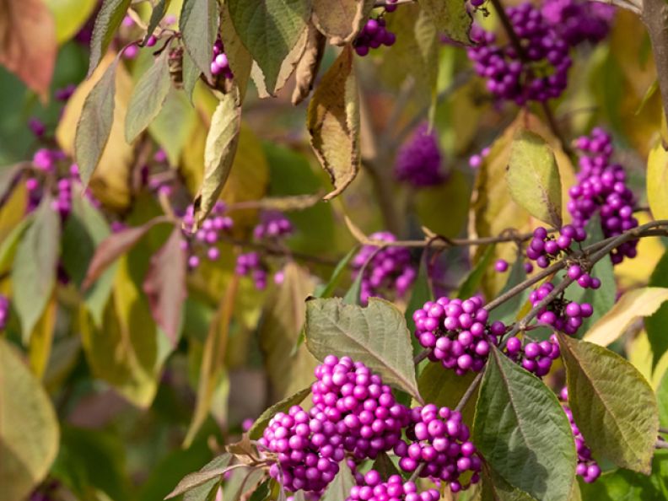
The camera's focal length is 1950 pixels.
the dense berry bunch located at <603, 192> range from camera (centimetres) = 70.3
pixel <378, 422> range from camera (centimetres) = 51.2
pixel <305, 434> range from camera (centimetres) = 51.9
the brown leaf located at <336, 122> range from camera (centimetres) = 57.5
pixel <539, 358> range from camera (centimetres) = 54.4
pixel <648, 416> range from camera (centimetres) = 54.3
pixel <539, 358> to the brown leaf located at <336, 122> dist (centimetres) = 9.7
